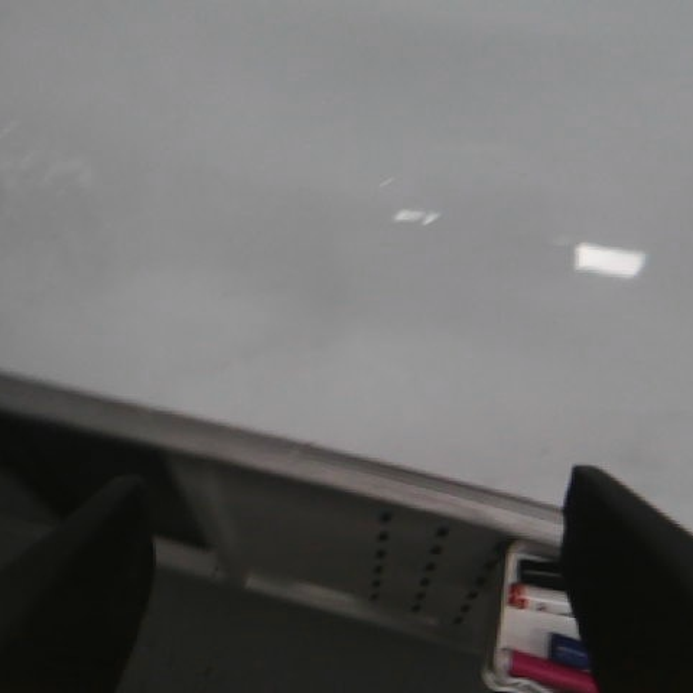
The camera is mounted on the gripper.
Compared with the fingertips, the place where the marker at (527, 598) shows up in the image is lower.
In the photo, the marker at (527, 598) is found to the right of the gripper.
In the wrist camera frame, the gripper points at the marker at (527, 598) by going down.
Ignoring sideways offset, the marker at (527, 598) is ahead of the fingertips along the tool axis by 26 cm.
